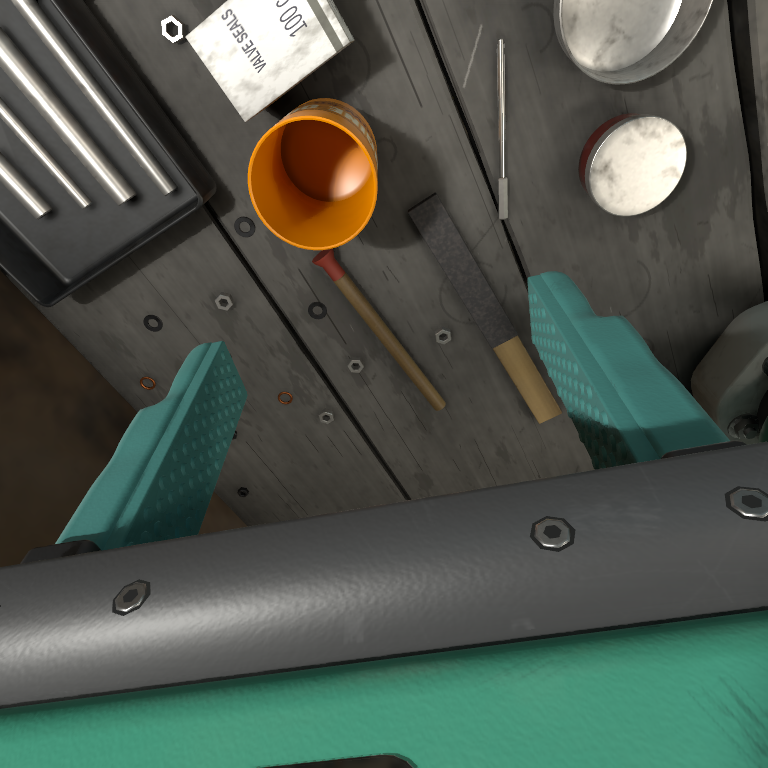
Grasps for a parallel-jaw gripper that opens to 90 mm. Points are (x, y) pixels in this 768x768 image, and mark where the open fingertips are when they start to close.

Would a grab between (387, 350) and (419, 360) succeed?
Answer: No

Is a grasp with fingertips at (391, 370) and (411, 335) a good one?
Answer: Yes

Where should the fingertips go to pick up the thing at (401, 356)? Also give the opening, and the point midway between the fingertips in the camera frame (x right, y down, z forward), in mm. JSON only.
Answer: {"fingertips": [[371, 344], [403, 323]], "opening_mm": 34, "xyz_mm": [3, -43, 455]}

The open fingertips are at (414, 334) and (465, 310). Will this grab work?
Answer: No

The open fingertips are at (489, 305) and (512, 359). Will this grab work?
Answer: No

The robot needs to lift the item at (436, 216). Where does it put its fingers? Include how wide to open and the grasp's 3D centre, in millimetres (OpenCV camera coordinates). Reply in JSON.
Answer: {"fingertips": [[468, 334], [519, 307]], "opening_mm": 48, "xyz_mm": [93, -54, 450]}

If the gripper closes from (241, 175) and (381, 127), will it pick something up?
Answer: Yes

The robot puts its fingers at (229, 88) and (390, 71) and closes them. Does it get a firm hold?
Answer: No

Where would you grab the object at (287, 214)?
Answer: [[247, 136], [384, 210]]

